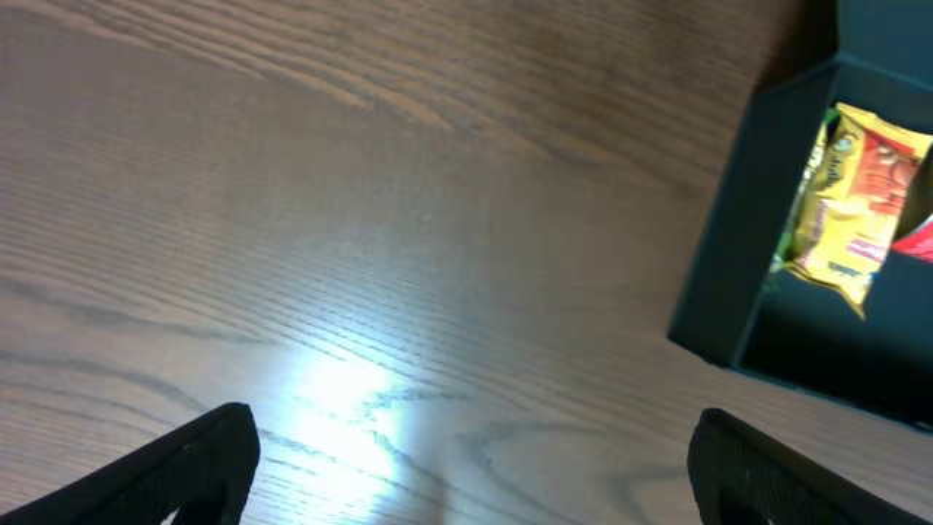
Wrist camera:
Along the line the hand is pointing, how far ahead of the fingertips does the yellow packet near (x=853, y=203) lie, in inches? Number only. 8
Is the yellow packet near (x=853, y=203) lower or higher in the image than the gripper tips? higher
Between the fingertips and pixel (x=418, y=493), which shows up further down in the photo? pixel (x=418, y=493)
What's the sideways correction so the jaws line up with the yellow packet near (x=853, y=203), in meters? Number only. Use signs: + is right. +0.23
